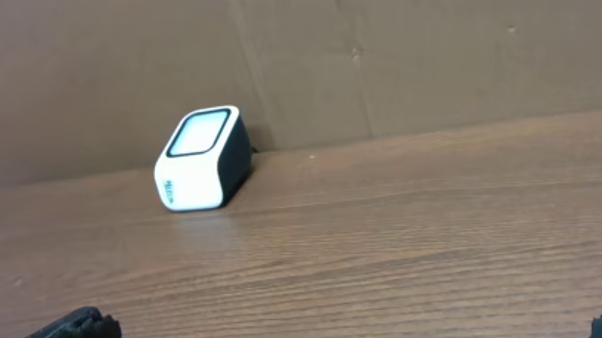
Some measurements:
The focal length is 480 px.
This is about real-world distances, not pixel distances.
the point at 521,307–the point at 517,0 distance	36.2cm.
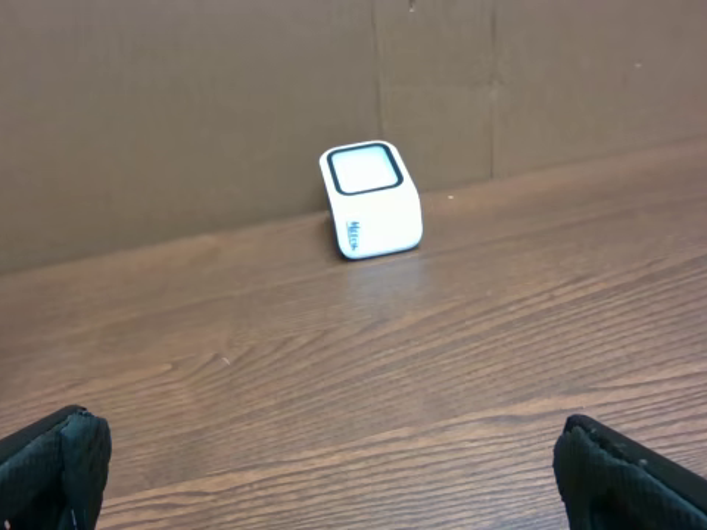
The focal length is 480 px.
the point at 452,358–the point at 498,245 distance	18.1cm.
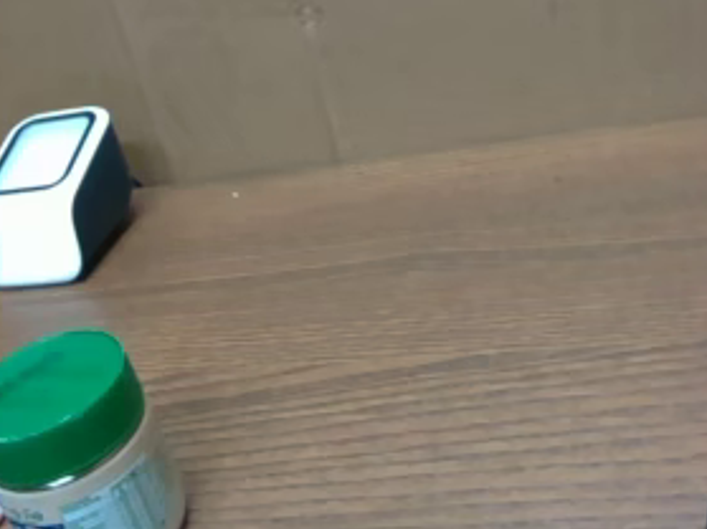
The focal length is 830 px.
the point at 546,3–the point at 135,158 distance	35.6cm.
